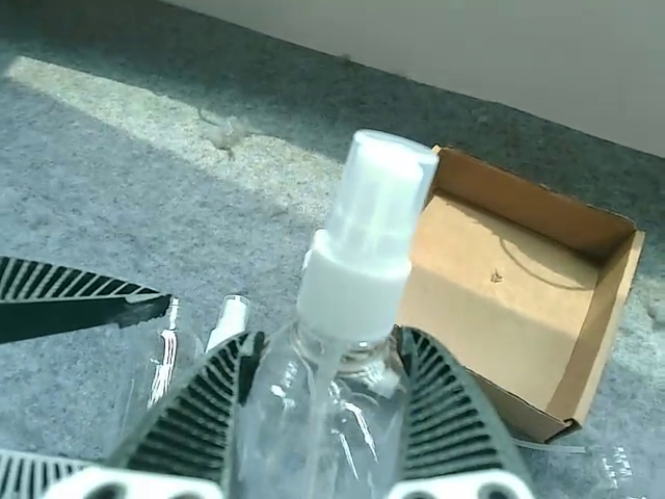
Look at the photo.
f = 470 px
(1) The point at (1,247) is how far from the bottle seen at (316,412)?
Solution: They're about 33.6 cm apart.
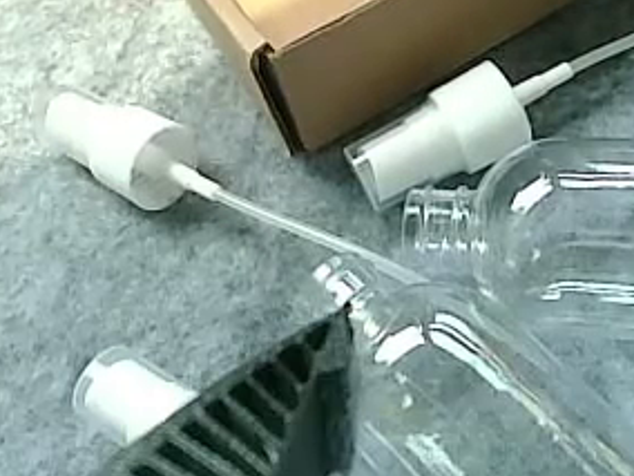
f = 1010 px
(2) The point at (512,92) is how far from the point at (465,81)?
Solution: They're about 1.1 cm apart.
